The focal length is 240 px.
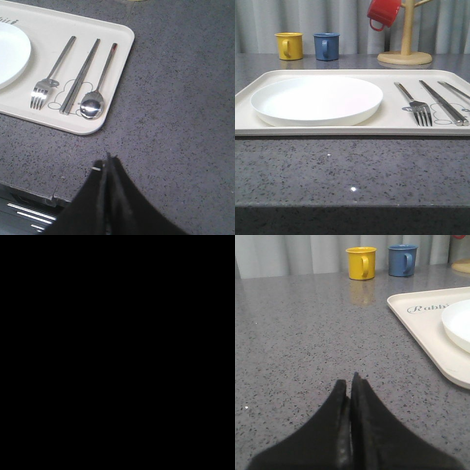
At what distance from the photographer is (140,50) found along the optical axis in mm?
468

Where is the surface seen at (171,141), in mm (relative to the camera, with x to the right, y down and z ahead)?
(79, 35, 361)

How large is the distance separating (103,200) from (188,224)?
0.26 metres

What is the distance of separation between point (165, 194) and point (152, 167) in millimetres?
39

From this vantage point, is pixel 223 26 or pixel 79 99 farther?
pixel 223 26

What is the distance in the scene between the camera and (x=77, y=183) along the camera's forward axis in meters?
0.32

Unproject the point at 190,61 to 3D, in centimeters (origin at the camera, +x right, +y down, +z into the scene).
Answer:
(13.6, -10.6, 46.0)

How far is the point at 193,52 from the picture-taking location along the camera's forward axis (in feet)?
1.55

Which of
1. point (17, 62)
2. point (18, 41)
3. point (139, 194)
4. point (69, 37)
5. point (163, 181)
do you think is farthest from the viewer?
point (69, 37)

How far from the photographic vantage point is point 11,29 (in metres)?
0.45

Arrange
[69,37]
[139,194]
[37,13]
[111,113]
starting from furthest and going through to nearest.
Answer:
[37,13] > [69,37] > [111,113] > [139,194]

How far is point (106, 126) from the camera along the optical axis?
1.209 ft

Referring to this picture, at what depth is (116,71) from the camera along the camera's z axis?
1.412ft

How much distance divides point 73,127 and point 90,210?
0.29 meters

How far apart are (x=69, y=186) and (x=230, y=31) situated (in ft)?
1.48

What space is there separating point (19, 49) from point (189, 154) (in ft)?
1.13

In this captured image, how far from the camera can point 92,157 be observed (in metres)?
0.34

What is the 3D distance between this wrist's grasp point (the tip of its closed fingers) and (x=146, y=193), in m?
0.21

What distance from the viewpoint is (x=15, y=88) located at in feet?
1.29

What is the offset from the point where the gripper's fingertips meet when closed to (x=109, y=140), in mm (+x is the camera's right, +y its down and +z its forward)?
(-7, 4, 238)

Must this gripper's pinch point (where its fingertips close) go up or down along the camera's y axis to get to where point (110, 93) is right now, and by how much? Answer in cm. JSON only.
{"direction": "up", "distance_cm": 7.0}

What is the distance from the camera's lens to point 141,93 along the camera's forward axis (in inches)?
16.09

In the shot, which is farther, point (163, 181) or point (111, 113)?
point (111, 113)

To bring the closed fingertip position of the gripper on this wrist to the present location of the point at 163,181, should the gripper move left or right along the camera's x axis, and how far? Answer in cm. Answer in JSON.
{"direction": "right", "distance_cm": 6.4}

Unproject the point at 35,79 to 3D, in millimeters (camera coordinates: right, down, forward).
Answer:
(-141, -65, 408)

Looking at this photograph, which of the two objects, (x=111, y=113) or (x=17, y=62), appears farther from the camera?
(x=17, y=62)

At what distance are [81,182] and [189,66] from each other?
0.29 meters
